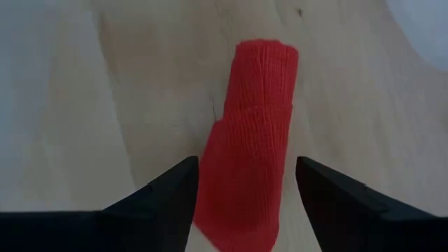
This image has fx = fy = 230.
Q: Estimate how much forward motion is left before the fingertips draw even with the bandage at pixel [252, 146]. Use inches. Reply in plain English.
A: Looking down the gripper's axis, the fingertips are behind the bandage at pixel [252, 146] by 0.3in.
